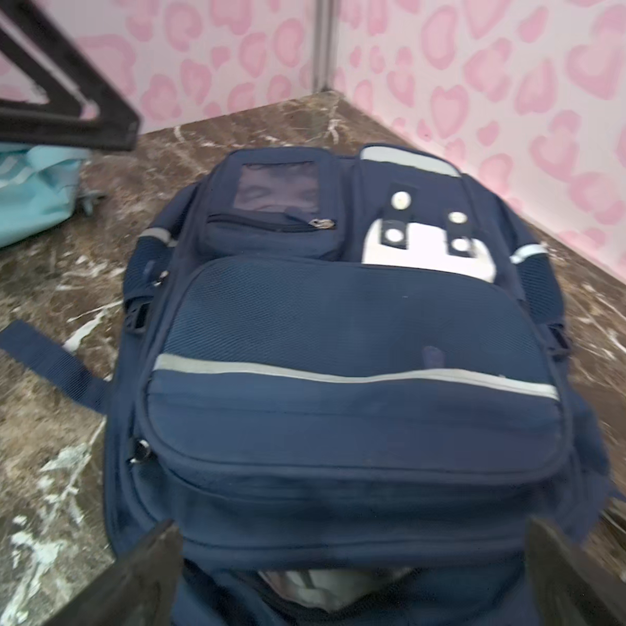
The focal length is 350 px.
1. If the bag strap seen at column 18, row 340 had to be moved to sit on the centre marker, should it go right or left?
right
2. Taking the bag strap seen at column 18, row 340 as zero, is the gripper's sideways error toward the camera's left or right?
right
